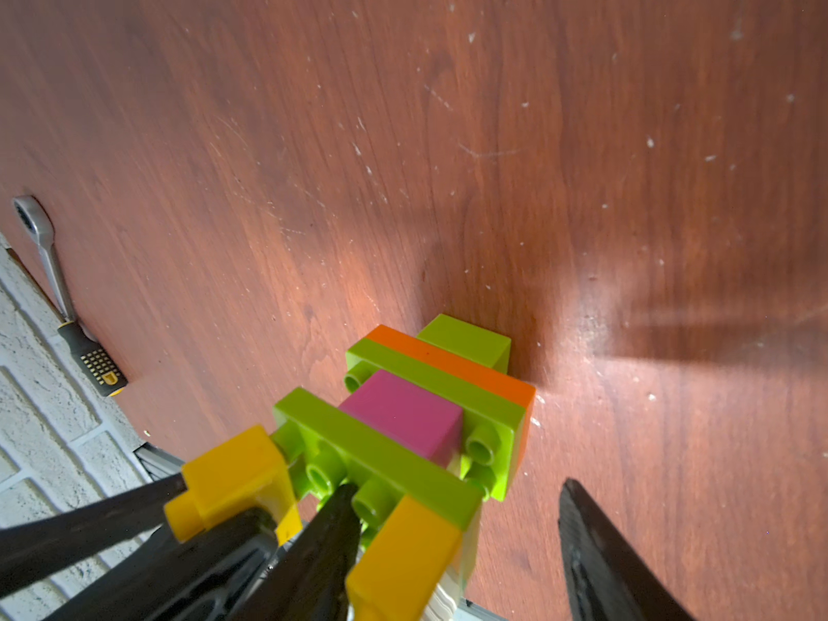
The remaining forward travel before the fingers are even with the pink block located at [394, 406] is 0.015m.
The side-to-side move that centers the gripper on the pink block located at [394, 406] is 0.020m left.
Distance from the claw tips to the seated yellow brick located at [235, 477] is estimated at 0.058m.
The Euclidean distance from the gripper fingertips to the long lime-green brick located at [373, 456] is 0.029m.
